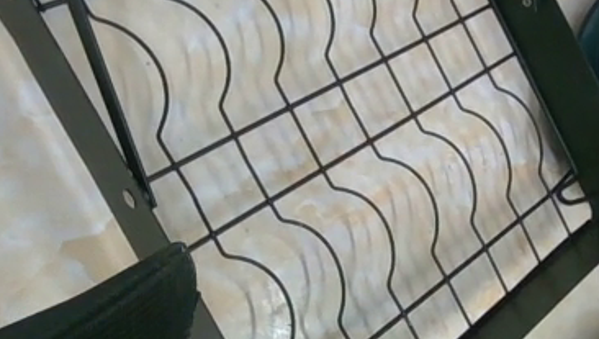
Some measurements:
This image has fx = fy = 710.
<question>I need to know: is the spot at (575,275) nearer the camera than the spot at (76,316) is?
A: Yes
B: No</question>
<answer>B: No</answer>
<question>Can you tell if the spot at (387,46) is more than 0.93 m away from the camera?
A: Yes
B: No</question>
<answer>B: No</answer>
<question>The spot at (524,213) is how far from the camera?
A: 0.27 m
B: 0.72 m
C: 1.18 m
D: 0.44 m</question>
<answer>D: 0.44 m</answer>
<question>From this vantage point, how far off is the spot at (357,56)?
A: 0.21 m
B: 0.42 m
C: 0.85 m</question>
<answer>B: 0.42 m</answer>
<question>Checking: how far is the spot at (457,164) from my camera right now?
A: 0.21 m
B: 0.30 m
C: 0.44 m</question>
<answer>C: 0.44 m</answer>
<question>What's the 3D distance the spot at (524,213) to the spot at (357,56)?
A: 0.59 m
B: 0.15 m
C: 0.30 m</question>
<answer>B: 0.15 m</answer>
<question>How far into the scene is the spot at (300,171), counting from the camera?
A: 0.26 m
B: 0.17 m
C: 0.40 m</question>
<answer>C: 0.40 m</answer>
